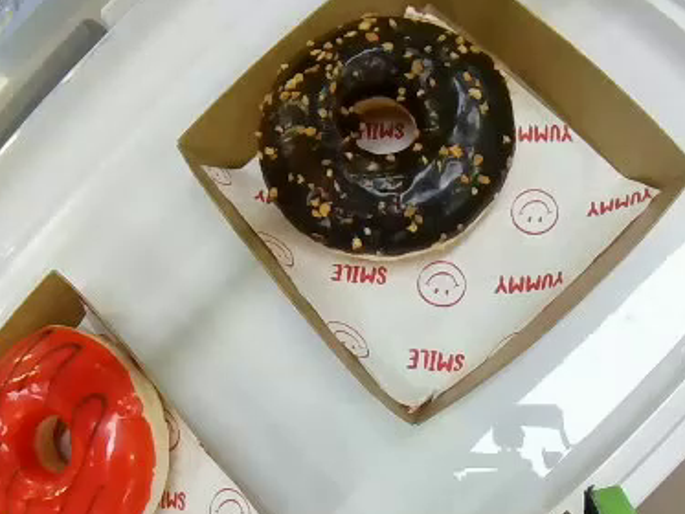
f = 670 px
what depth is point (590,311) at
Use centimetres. Around 22.9cm.
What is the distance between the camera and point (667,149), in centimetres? Approximately 21.5cm.
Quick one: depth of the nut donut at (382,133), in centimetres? Roughly 24.2cm.
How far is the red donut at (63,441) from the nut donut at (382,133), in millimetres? My estimate is 173mm.
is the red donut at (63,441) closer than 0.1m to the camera Nope.
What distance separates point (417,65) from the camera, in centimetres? It's about 23.1cm away.
